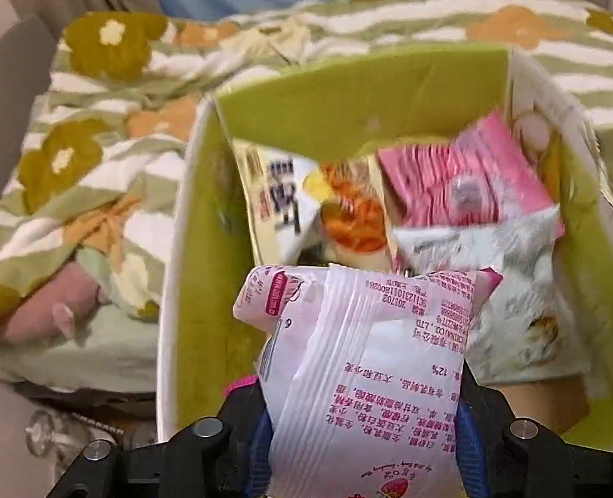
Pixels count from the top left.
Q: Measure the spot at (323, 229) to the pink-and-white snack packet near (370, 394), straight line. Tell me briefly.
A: roughly 18.0 cm
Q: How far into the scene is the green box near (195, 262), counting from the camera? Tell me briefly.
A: Estimated at 20.5 cm.
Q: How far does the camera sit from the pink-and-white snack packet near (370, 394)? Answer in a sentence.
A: It's 8.0 cm away.
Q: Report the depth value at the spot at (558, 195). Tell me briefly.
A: Looks like 23.2 cm.
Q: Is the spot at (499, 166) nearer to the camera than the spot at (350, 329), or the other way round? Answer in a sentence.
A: The spot at (350, 329) is the nearer one.
